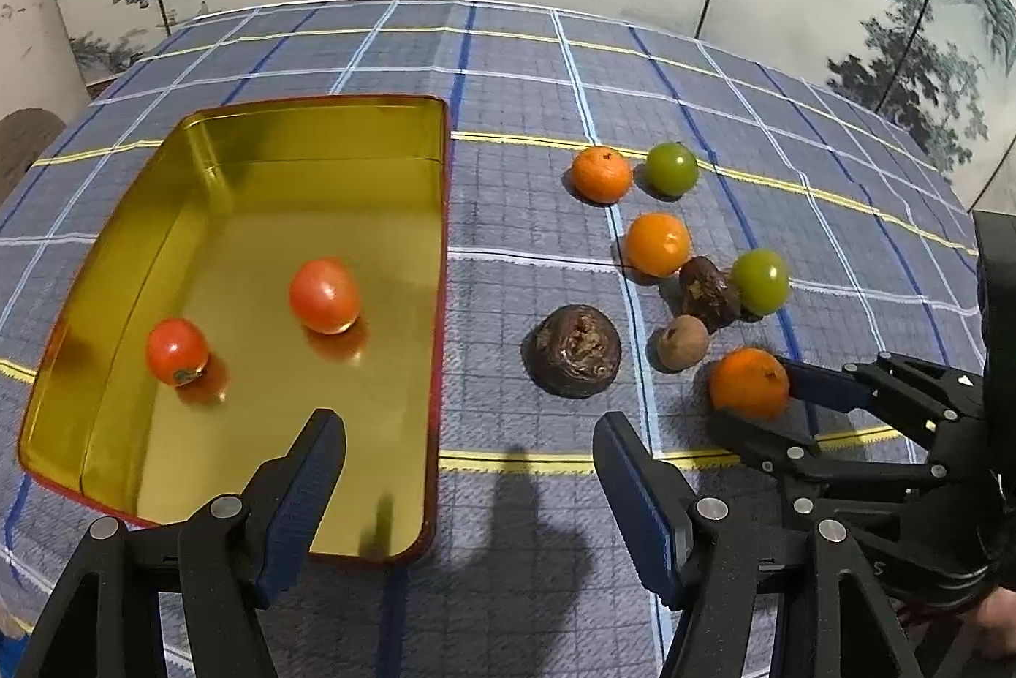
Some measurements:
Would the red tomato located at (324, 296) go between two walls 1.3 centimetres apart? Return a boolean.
False
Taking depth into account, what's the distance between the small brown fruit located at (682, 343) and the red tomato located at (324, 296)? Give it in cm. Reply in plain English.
The small brown fruit located at (682, 343) and the red tomato located at (324, 296) sit about 16 centimetres from each other.
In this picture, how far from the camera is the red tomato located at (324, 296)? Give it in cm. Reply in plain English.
The z-distance from the camera to the red tomato located at (324, 296) is 18 centimetres.
